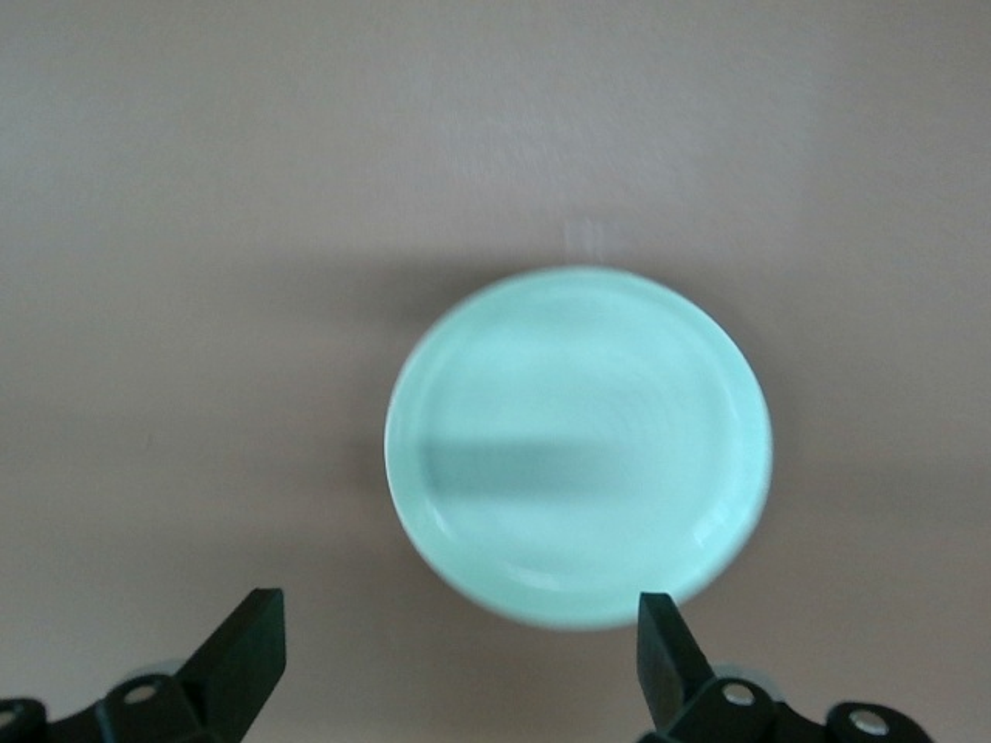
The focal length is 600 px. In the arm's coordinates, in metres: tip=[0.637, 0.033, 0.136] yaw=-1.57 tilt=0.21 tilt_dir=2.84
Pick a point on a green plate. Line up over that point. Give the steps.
Green plate: pixel (579, 446)
Spot straight below the gripper: (498, 415)
Offset right in the image ~ 0.042 m
Offset up in the image ~ -0.016 m
Image right, in the arm's axes = (cos(yaw), sin(yaw)) = (cos(-1.57), sin(-1.57)) = (0.001, -1.000)
Image up, in the arm's axes = (-sin(yaw), cos(yaw)) = (1.000, 0.001)
Move = offset right * image right + offset up * image up = 0.042 * (0.001, -1.000) + (-0.016) * (1.000, 0.001) = (-0.016, -0.042) m
Target = tip + move = (0.637, 0.033) + (-0.016, -0.042) = (0.621, -0.009) m
Length of the move = sqrt((-0.016)**2 + (-0.042)**2) = 0.045 m
Lined up already (within 0.02 m)? 0.045 >= 0.02, so no
